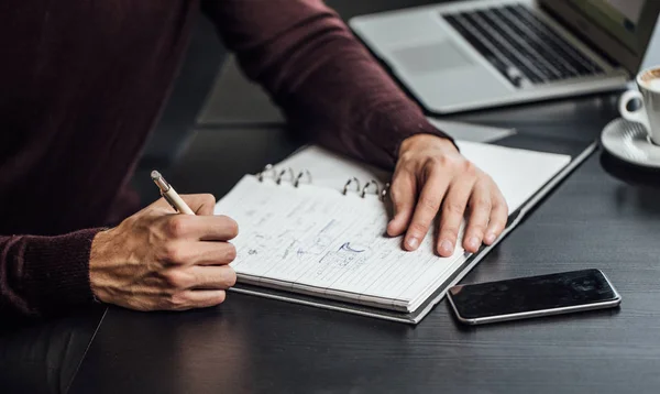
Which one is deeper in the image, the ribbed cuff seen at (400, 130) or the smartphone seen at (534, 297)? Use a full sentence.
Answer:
Comparing the ribbed cuff seen at (400, 130) and the smartphone seen at (534, 297), the more distant object is the ribbed cuff.
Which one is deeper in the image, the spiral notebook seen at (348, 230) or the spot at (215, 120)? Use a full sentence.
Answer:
Comparing the spiral notebook seen at (348, 230) and the spot at (215, 120), the more distant object is the spot at (215, 120).
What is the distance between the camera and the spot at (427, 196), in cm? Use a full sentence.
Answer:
The estimated depth of the spot at (427, 196) from the camera is 130.9 cm.
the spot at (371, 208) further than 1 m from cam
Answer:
yes
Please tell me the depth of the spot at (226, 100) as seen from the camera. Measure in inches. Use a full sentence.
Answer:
The estimated depth of the spot at (226, 100) from the camera is 66.4 in.
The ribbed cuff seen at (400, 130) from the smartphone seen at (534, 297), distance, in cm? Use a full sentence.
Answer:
The distance of the ribbed cuff seen at (400, 130) from the smartphone seen at (534, 297) is about 31.6 cm.
